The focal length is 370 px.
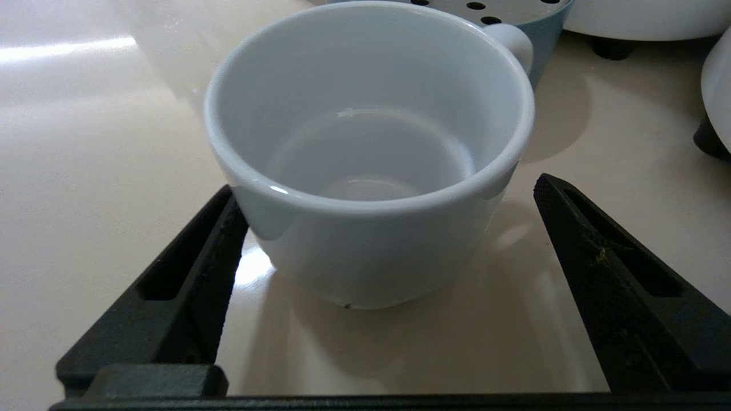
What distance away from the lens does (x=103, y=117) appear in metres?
0.217

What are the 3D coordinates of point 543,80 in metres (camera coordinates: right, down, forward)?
(0.107, -0.077, 0.226)

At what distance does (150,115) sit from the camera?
0.713 feet

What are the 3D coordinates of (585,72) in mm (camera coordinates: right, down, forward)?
(135, -83, 229)

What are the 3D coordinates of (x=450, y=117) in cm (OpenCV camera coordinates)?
(2.6, -2.8, 11.5)

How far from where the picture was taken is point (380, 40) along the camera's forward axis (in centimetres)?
10.9

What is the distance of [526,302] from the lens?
143 mm

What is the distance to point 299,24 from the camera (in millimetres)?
101

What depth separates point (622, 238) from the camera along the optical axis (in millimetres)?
87

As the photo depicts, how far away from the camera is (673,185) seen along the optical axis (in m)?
0.174

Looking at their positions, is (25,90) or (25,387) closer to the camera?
(25,387)

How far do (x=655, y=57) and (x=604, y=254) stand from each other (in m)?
0.227

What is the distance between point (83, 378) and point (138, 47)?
0.900 feet

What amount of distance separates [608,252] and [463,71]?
6.1 centimetres

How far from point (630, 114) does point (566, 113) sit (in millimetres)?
35

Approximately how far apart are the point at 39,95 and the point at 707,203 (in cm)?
37.6

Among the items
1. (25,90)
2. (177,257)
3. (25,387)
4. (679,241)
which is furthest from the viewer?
(25,90)

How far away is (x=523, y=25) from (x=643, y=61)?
0.389 feet

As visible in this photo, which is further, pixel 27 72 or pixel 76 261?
pixel 27 72

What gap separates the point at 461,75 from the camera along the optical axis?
0.107 meters

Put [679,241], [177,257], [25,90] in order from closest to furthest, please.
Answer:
[177,257] < [679,241] < [25,90]

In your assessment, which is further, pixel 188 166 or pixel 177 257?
pixel 188 166

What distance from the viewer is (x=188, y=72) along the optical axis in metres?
0.242
